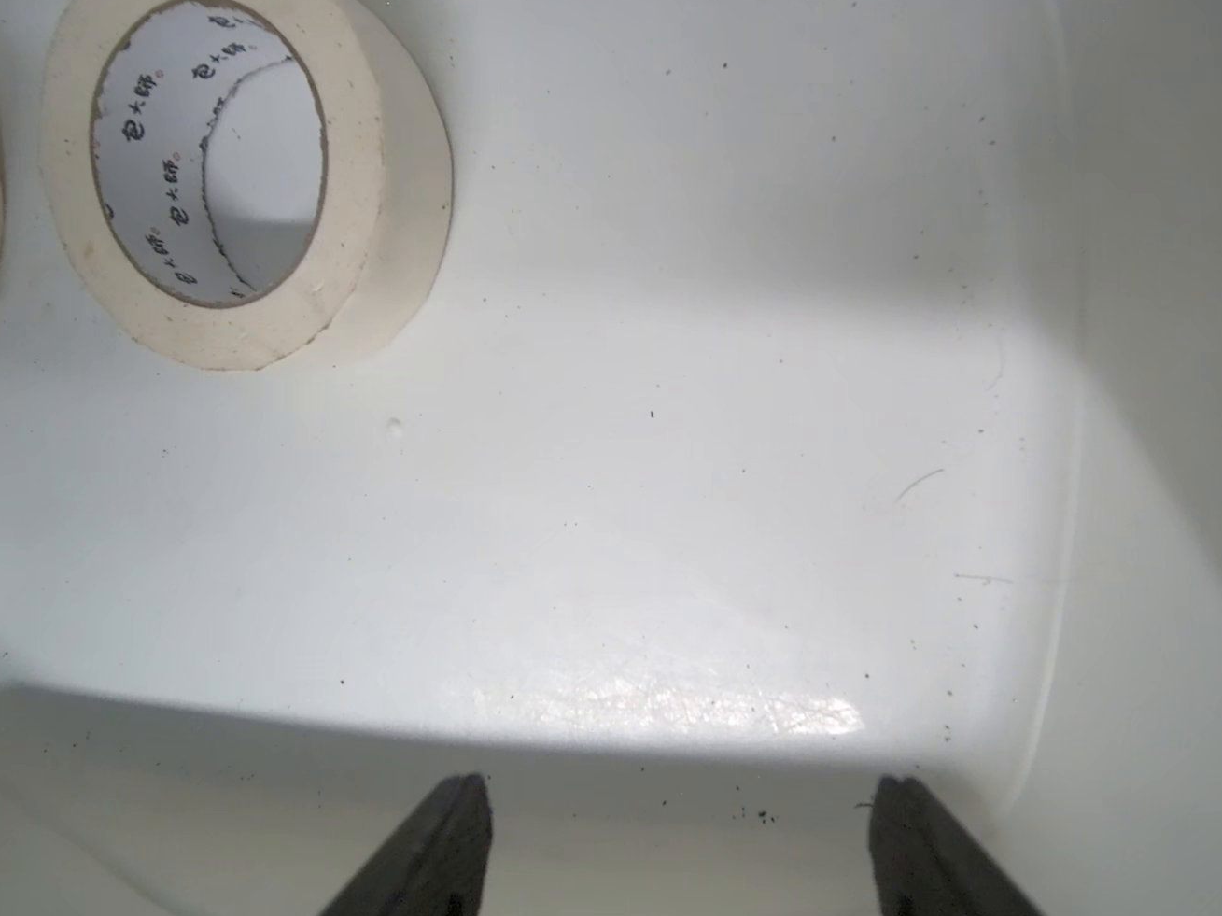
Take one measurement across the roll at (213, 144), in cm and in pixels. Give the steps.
Real span: about 12.7 cm
Endpoints: (43, 144), (447, 144)
Apparent span = 447 - 43 = 404 px
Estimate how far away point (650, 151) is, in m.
0.197
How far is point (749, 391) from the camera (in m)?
0.201
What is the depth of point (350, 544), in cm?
23.4
